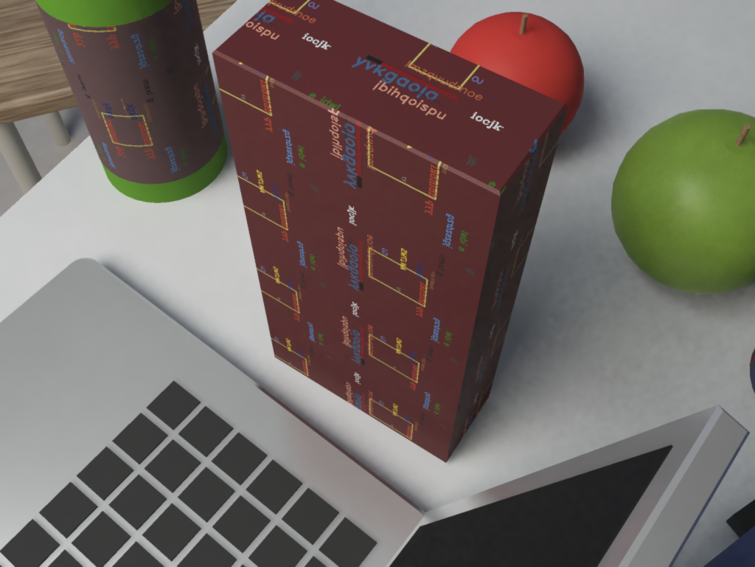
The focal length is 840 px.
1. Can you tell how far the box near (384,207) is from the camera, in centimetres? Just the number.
23.8
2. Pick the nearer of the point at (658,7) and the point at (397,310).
point at (397,310)
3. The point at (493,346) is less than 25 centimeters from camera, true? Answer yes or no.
No.
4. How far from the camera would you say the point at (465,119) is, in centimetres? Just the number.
21.7
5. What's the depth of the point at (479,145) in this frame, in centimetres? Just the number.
21.2
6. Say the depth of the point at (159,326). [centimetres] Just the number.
37.5
